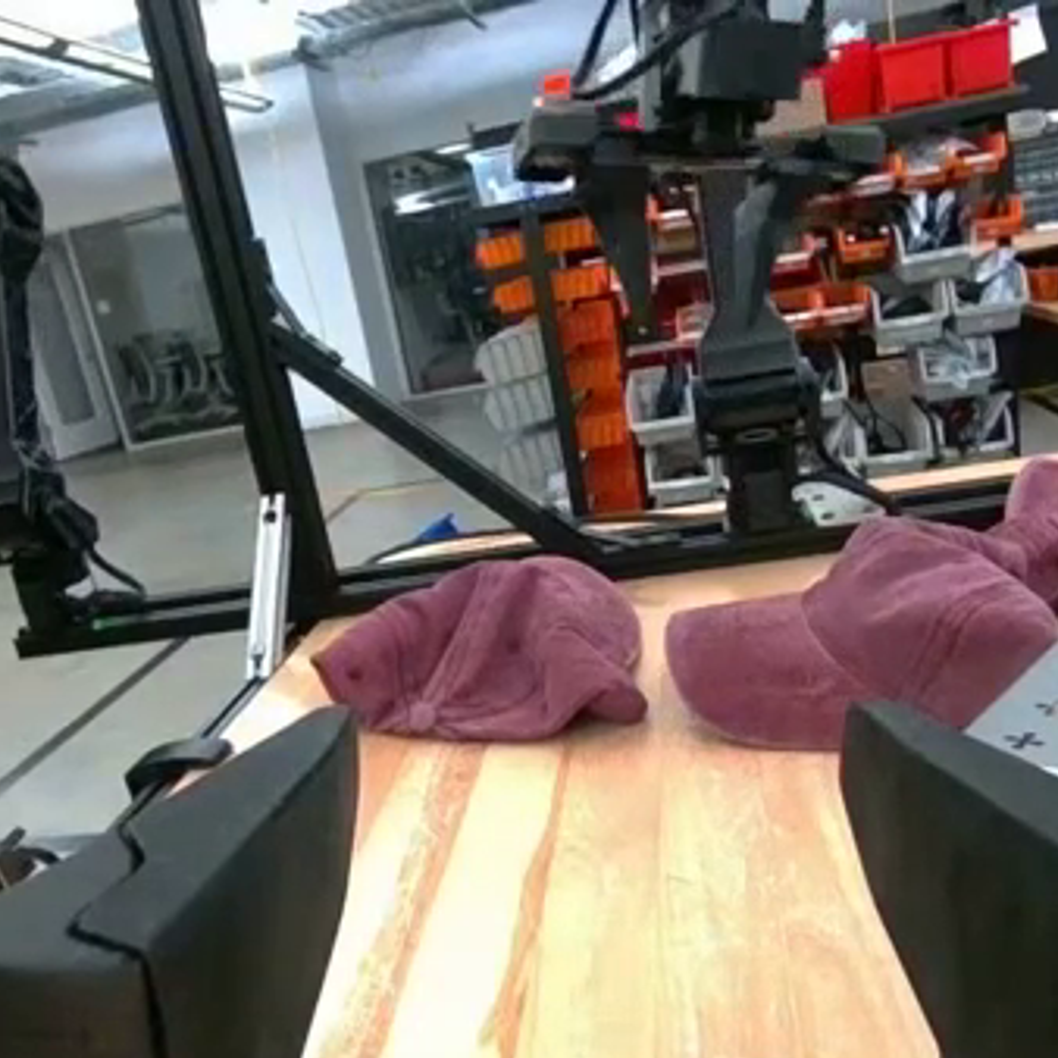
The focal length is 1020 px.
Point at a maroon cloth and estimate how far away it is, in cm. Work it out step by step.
Location: (489, 655)
Opposite edges: (318, 667), (639, 640)
Size in the image = sqrt((639 - 318)**2 + (667 - 640)**2) = 322 px
True size ~ 19.2 cm
Depth = focal length * true size / size in the image = 1020 * 19.2 / 322 = 60.8 cm
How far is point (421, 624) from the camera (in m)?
0.627
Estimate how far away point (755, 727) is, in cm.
50.6
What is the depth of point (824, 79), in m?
2.246
